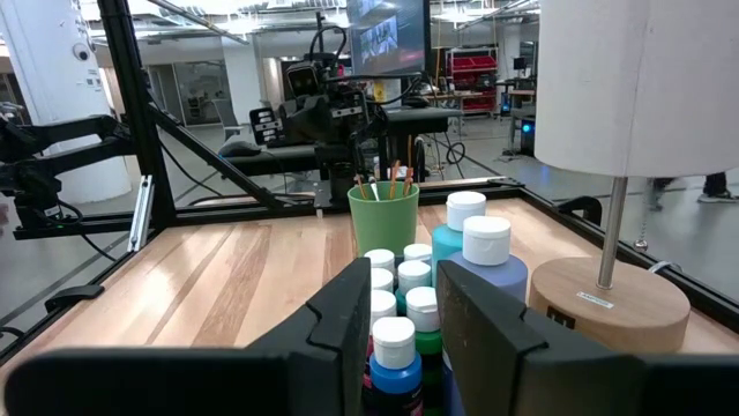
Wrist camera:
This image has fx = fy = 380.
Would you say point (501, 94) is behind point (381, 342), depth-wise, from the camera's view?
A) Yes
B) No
A) Yes
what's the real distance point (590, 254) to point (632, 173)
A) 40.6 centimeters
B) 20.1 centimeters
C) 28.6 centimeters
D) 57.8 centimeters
C) 28.6 centimeters
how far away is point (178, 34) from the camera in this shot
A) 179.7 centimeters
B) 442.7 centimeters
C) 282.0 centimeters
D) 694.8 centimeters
B) 442.7 centimeters
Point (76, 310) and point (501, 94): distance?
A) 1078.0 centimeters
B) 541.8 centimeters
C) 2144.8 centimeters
B) 541.8 centimeters
